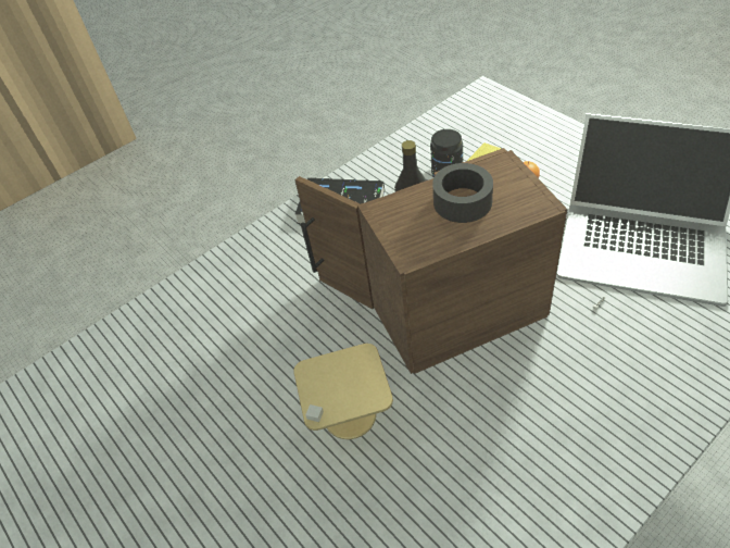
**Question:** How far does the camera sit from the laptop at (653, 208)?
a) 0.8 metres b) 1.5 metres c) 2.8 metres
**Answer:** b) 1.5 metres

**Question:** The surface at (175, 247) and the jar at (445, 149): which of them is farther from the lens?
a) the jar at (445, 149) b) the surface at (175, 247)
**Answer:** b) the surface at (175, 247)

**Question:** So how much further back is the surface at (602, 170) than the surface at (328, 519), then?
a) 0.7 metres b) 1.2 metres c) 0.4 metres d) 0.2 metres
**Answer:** c) 0.4 metres

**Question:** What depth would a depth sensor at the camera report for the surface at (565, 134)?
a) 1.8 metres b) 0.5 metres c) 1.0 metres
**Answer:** a) 1.8 metres

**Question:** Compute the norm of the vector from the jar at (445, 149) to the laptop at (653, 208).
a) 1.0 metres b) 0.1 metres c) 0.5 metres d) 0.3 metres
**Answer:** c) 0.5 metres

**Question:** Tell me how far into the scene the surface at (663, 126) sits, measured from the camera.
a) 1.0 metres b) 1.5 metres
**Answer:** b) 1.5 metres

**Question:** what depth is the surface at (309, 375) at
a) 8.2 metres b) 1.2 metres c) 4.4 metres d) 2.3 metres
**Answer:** b) 1.2 metres

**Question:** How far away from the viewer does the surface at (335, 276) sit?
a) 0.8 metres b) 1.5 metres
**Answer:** b) 1.5 metres

